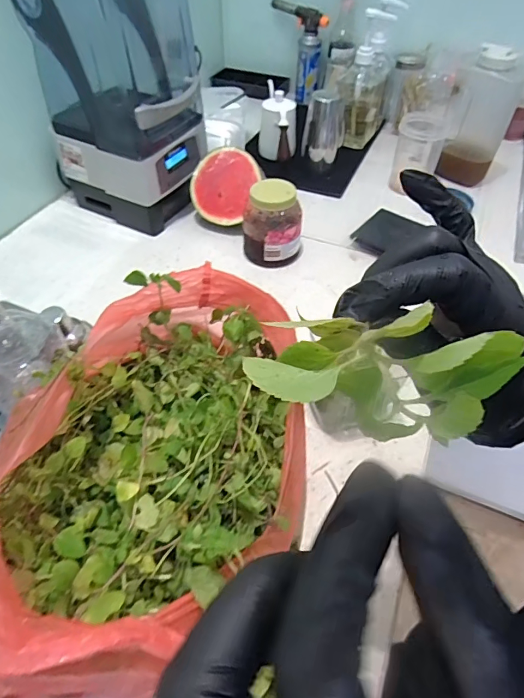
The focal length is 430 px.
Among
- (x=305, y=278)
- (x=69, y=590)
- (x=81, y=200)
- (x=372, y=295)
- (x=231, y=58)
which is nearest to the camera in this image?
(x=372, y=295)

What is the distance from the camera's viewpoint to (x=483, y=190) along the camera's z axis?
0.98 m

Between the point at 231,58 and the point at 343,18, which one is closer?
the point at 343,18

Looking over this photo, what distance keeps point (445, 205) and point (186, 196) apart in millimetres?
736

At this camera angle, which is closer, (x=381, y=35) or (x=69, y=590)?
(x=69, y=590)

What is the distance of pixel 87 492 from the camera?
1.392 feet

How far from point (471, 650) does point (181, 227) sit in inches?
33.70

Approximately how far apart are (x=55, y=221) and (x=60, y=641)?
2.633 feet

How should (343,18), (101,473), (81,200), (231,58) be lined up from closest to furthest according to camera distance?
1. (101,473)
2. (81,200)
3. (343,18)
4. (231,58)

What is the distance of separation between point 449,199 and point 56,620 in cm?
34.5

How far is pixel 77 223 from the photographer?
2.868ft

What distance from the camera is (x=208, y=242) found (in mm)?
861

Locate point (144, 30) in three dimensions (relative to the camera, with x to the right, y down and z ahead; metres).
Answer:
(-0.213, -0.579, 0.765)

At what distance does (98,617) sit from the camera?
12.57 inches

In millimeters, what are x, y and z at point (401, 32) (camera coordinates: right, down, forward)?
(333, -755, 1016)

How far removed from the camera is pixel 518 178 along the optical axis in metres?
1.01

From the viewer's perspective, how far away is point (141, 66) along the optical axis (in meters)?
0.81

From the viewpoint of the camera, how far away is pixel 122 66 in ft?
2.67

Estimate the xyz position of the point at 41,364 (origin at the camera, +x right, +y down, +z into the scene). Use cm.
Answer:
(-30.9, 2.1, 60.6)

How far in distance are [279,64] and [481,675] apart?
1451mm

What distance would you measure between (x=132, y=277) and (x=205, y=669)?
0.41 m

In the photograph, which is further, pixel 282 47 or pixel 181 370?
pixel 282 47

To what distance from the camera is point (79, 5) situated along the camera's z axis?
2.382ft
